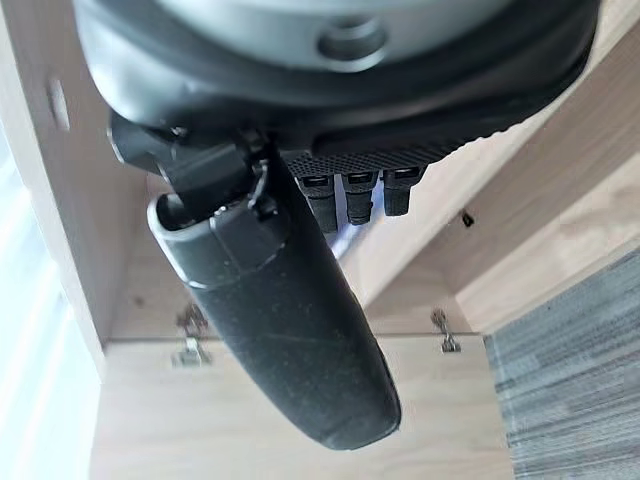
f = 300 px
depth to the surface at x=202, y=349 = 41.9 cm
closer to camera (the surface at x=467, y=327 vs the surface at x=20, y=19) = the surface at x=20, y=19
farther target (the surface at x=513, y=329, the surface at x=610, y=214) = the surface at x=513, y=329
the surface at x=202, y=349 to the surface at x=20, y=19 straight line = 37.0 cm
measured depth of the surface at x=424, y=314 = 59.4 cm
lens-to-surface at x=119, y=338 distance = 38.5 cm
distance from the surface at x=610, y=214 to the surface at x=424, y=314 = 33.3 cm
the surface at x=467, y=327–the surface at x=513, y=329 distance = 11.5 cm
